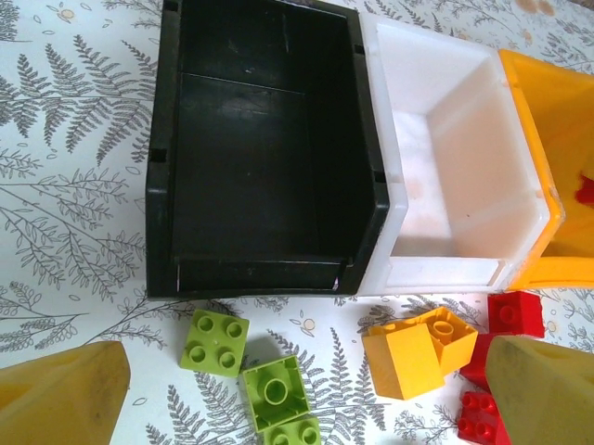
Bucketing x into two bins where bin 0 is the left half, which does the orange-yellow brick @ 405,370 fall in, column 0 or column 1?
column 1
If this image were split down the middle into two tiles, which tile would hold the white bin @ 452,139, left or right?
right
